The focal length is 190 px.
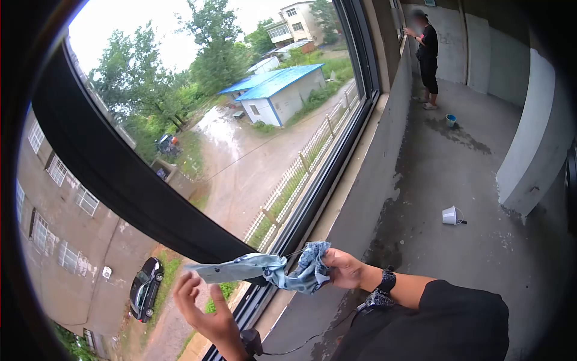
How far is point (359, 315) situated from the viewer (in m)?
0.495

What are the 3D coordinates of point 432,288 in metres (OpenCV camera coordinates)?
(0.291, 0.212, 0.281)

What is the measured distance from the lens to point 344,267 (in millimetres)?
328

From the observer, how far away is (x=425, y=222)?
138.6cm

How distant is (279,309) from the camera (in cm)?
48.7

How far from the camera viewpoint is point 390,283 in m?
0.323

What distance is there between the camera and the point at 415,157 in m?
1.738

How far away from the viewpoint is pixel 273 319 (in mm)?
473

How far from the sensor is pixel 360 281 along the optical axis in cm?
34.0

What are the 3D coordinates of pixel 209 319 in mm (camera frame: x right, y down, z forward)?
(-125, 179, 189)

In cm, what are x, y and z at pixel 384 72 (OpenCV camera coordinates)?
(52.4, -71.9, 86.7)

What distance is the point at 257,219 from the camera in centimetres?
571.0
